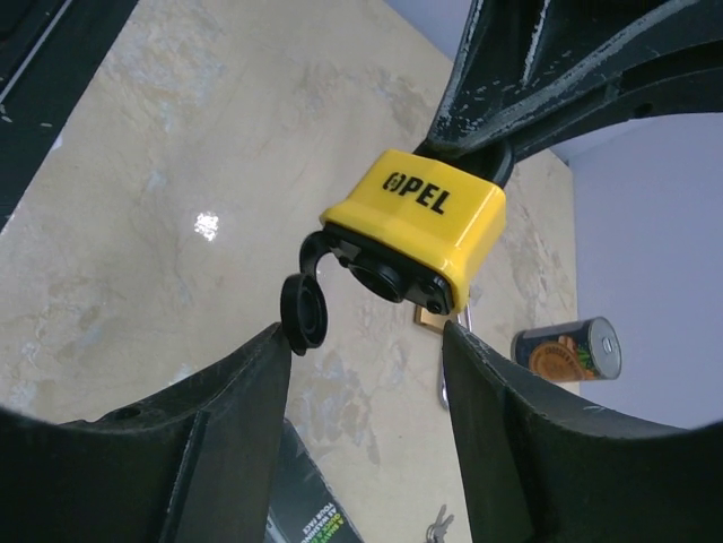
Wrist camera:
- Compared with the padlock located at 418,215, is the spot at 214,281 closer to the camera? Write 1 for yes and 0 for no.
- 0
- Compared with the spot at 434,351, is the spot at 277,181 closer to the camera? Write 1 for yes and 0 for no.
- 1
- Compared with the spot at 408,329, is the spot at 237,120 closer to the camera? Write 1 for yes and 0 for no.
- 1
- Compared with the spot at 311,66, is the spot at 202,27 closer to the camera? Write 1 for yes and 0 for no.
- 1
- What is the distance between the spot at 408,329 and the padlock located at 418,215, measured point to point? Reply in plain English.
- Looks like 36.8 centimetres.
